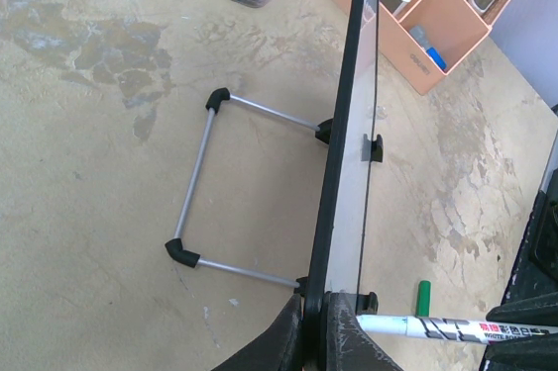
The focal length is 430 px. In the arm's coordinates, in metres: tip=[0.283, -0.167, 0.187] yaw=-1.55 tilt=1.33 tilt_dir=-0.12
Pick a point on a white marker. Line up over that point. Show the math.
White marker: pixel (482, 331)
Where the gripper would land: (201, 369)
Offset right in the picture ≈ 0.080 m
Offset up in the picture ≈ -0.001 m
Picture right, in the arm's axes = (cos(yaw), sin(yaw)) = (cos(-1.55), sin(-1.55)) = (0.021, -1.000)
Picture up, in the arm's axes = (-sin(yaw), cos(yaw)) = (1.000, 0.021)
Move = offset right × picture right + offset up × picture up = 0.080 × (0.021, -1.000) + (-0.001) × (1.000, 0.021) = (0.001, -0.080) m
Goal = tip + move = (0.283, -0.167) + (0.001, -0.080) = (0.284, -0.247) m
Length of the move = √(0.001² + (-0.080)²) = 0.080 m
Lined up to begin with (within 0.02 m)? 0.080 ≥ 0.02, so no
